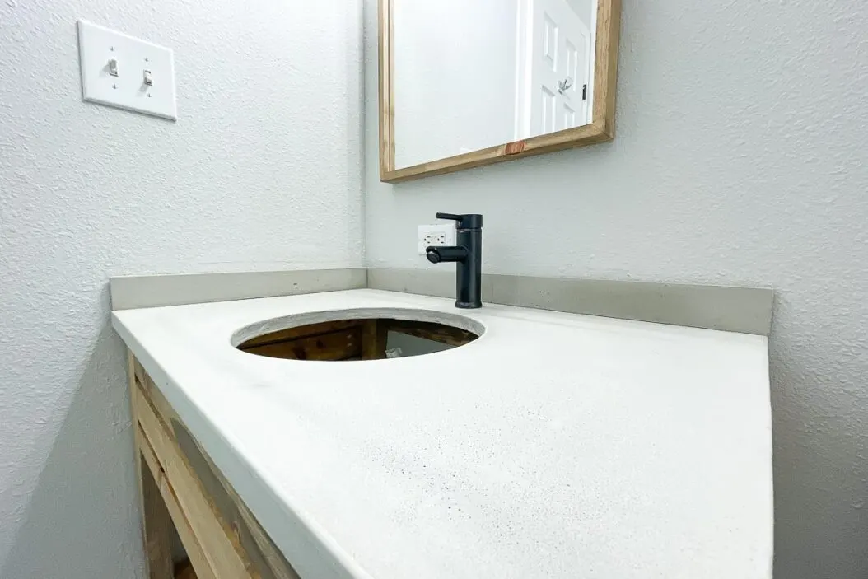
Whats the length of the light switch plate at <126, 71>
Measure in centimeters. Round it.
About 15 cm.
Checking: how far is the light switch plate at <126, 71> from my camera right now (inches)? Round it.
About 23 in.
